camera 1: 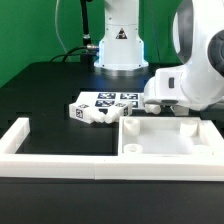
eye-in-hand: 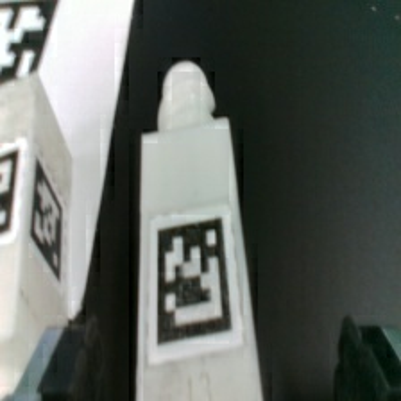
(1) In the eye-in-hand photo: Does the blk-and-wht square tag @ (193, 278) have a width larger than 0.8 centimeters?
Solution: Yes.
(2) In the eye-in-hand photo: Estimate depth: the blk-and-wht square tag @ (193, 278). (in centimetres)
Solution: 7.8 centimeters.
